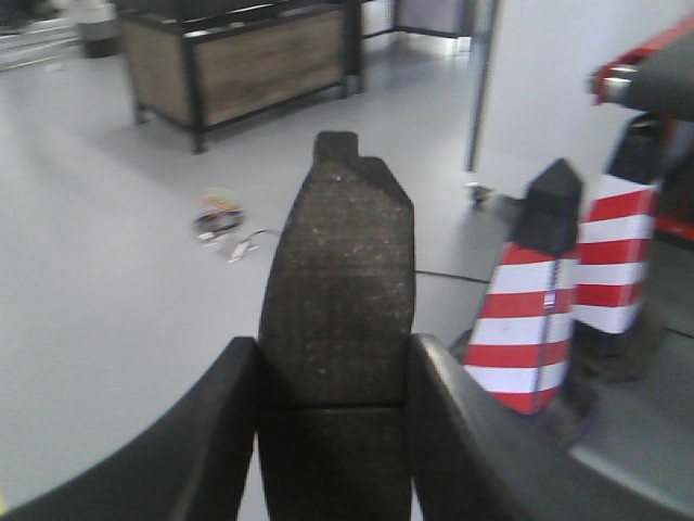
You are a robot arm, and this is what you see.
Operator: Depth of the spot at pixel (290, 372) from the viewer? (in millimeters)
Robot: Looks like 113 millimeters.
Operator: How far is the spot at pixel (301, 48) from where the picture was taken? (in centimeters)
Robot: I'd say 293 centimeters.
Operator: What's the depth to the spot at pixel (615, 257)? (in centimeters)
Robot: About 134 centimeters from the camera.
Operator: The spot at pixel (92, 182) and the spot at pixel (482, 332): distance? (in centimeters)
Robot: Best guess: 199 centimeters.
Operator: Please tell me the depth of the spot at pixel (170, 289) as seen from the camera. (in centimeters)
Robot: About 180 centimeters from the camera.
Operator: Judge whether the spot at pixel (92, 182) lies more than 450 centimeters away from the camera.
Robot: No
